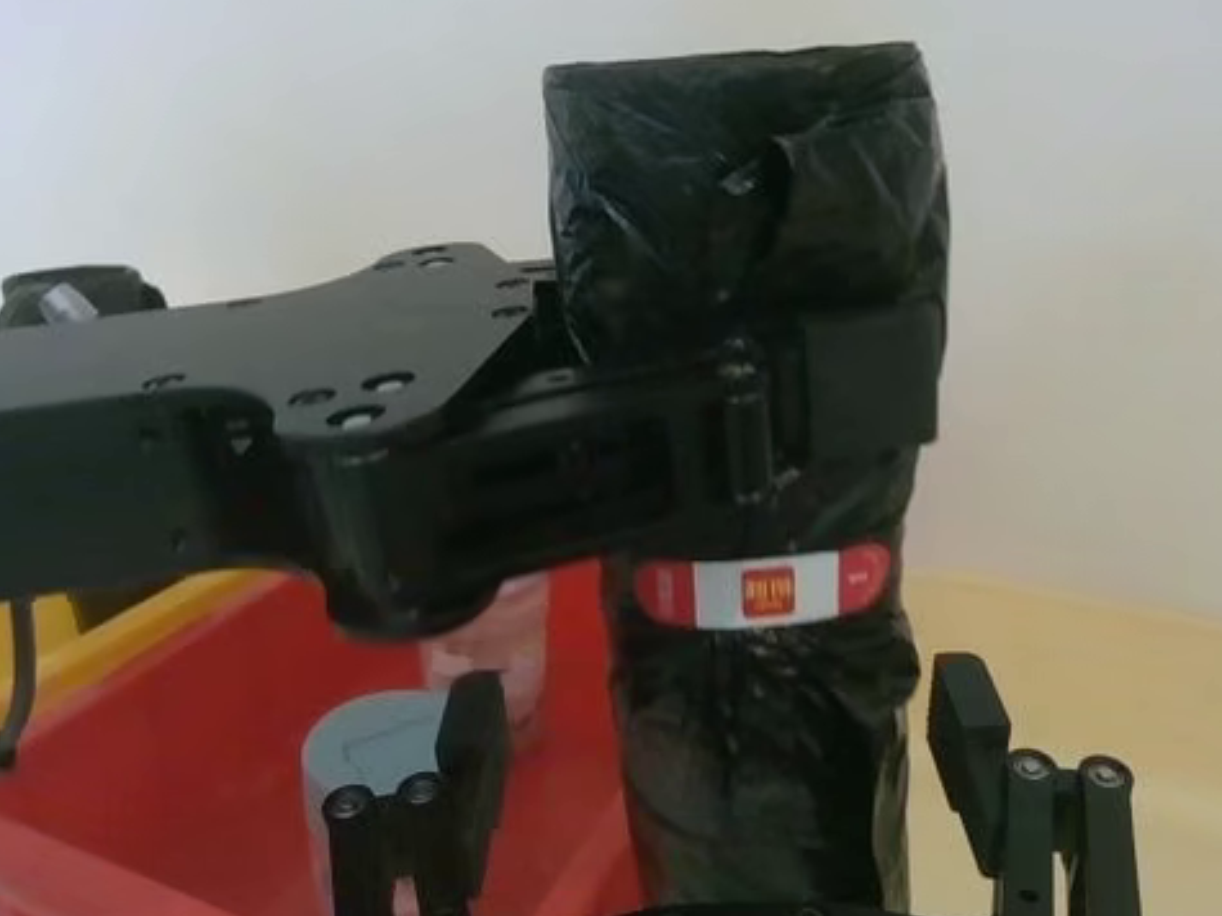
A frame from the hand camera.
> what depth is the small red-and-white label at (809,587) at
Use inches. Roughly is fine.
approx. 6 inches
